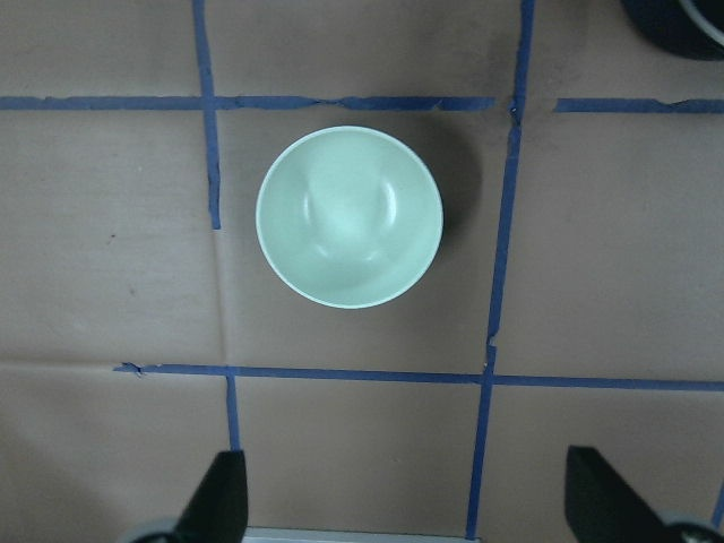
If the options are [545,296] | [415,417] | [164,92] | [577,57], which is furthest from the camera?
[415,417]

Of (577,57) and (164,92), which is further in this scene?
(164,92)

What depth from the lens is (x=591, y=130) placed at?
0.395 meters

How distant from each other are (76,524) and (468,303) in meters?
0.489

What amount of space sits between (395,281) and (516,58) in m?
0.186

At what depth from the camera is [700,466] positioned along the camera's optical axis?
19.39 inches

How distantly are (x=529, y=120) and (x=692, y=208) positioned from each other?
14.9cm

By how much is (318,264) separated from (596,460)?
307mm

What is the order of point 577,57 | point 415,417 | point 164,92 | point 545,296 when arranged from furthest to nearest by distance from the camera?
point 415,417 > point 545,296 > point 164,92 > point 577,57

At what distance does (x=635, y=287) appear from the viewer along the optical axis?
0.435m

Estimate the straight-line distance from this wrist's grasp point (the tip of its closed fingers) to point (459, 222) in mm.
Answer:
290

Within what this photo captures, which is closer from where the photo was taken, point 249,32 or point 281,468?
point 249,32

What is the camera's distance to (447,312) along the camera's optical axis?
45.3cm

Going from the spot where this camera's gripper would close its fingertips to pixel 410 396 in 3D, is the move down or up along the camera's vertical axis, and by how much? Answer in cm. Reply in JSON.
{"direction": "down", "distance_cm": 5.9}

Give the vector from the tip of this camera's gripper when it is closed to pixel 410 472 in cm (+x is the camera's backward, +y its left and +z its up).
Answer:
(-35.5, -3.0, -14.1)

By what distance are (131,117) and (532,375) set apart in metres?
0.401

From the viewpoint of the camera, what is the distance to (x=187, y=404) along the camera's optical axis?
1.647 feet

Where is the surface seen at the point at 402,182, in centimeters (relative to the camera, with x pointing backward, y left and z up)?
(-39.9, -2.5, 6.5)

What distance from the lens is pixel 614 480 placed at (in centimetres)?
12.4

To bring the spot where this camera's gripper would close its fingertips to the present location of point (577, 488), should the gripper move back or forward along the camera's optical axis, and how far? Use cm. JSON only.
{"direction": "back", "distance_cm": 2.2}

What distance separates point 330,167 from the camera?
40.6 centimetres

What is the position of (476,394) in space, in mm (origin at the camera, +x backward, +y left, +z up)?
(-479, -99, -116)

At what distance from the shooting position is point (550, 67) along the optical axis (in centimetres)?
38.2

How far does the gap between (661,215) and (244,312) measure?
0.355 metres

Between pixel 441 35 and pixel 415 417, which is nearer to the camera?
pixel 441 35

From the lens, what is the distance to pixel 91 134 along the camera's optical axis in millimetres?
418

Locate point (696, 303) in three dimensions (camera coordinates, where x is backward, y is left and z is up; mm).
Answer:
(-437, -274, -30)
